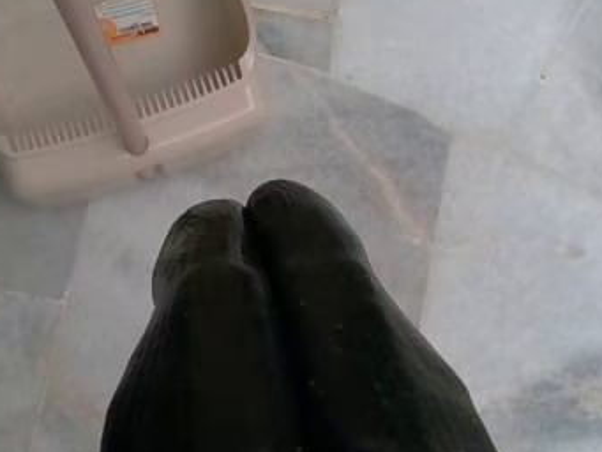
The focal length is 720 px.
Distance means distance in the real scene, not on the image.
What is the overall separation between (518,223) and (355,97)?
0.19 metres

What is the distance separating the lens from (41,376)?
0.62 meters

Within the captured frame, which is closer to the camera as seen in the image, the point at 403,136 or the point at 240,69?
the point at 240,69

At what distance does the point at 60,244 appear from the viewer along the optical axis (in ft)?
2.09

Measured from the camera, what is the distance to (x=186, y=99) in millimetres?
583

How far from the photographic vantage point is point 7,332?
0.62 meters

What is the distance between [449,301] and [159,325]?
2.059 ft

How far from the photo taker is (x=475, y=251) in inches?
26.94

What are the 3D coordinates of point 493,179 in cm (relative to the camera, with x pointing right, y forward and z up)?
(17.6, 69.8, 4.3)

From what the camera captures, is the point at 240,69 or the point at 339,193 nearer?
the point at 240,69

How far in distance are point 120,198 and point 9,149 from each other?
0.12 metres

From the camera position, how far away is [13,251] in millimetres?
633

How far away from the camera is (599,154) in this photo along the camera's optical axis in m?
0.71

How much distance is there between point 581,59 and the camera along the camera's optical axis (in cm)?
73.0

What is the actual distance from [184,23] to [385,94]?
20.1 cm

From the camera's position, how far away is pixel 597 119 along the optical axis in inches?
28.40

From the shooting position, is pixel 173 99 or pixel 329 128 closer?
pixel 173 99

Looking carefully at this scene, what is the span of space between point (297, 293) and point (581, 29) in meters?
0.74

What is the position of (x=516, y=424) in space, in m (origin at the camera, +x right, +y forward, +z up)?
(0.189, 0.661, -0.177)

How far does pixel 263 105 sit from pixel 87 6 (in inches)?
10.69

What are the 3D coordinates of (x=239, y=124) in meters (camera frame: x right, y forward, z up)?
(-0.052, 0.603, 0.085)
